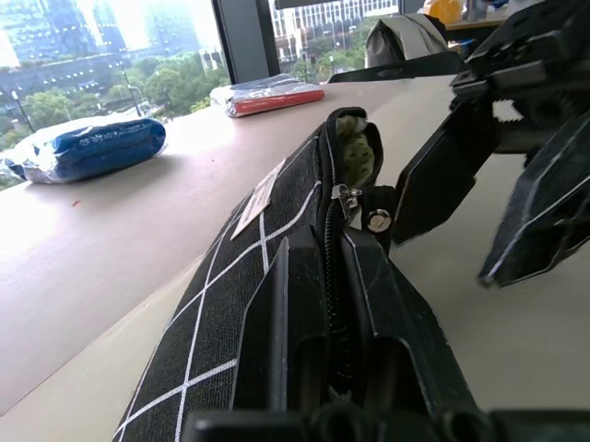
From where this photo was taken, how far away is the spot at (x=41, y=291)? 9.4 in
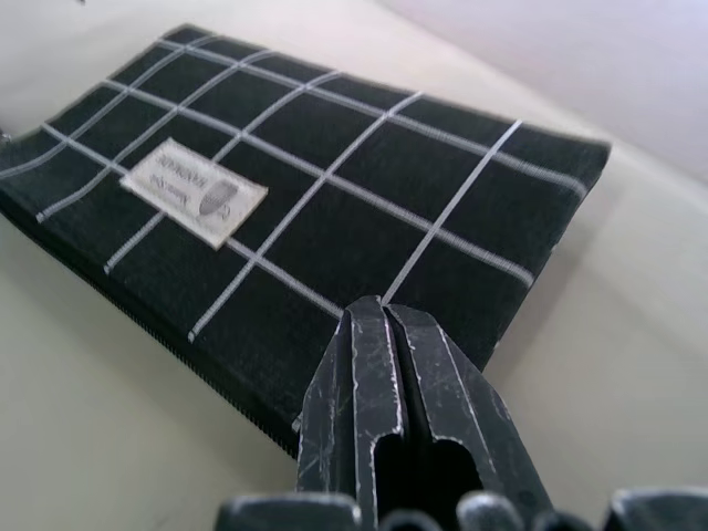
From where this photo was taken, how far away is the spot at (x=205, y=102)? 7.1 in
